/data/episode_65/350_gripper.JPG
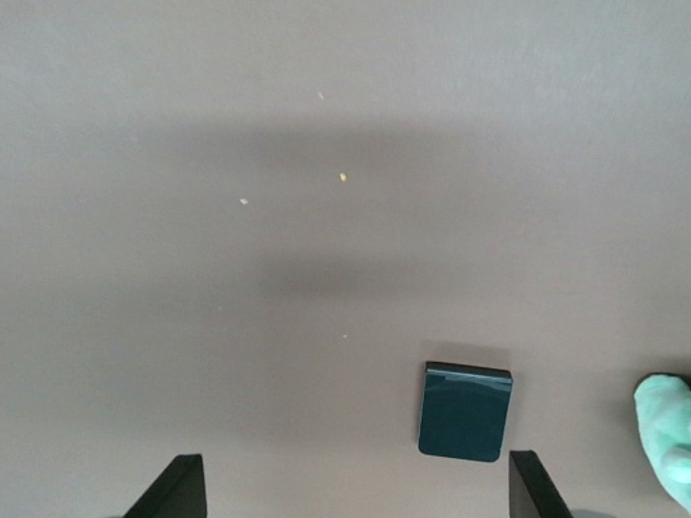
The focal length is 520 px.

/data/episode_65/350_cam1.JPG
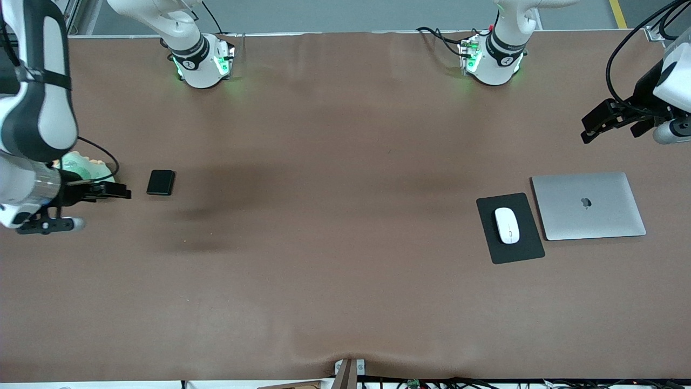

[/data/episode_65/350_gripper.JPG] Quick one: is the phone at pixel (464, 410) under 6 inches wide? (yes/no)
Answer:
yes
